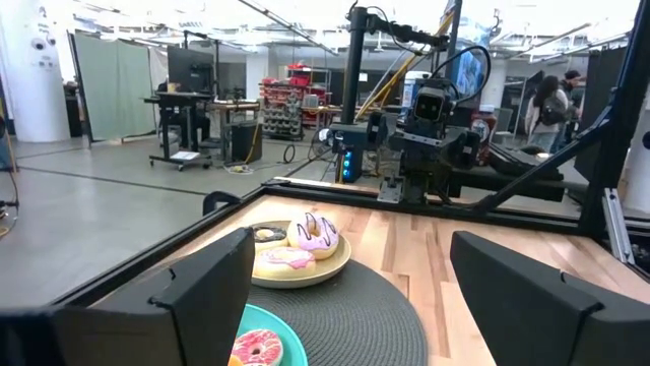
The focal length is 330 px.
fingertips to the pink donut near x=258, y=345 along approach axis (mm) ... 119
finger alignment to the round beige plate near x=328, y=265 (mm; count right and up as positive) ... -11, -181
measured depth of the round beige plate near x=328, y=265 (mm) ... 415
the pink donut near x=258, y=345 side-to-side offset (mm; positive means right) ... -70
